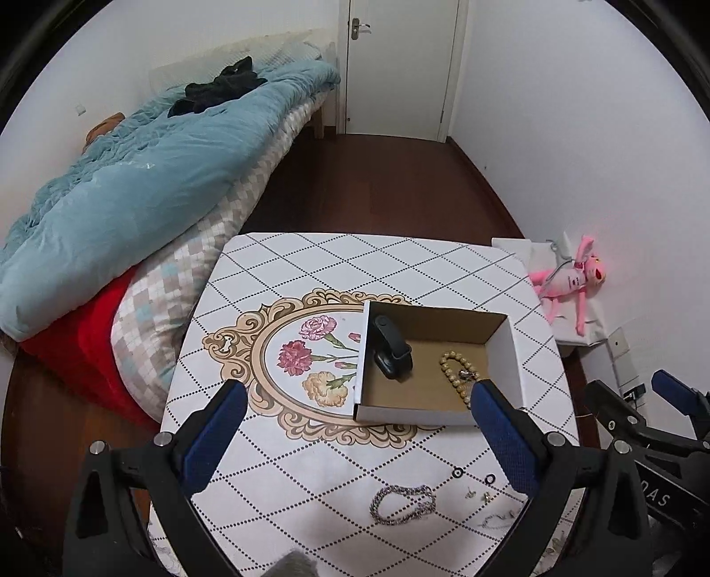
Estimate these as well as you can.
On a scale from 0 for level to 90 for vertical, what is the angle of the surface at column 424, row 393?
Roughly 1°
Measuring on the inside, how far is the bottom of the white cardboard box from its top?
Roughly 69 mm
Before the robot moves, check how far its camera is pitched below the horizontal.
Roughly 50°
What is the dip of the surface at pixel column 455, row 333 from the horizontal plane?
Roughly 86°
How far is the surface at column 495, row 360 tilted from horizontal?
Roughly 87°
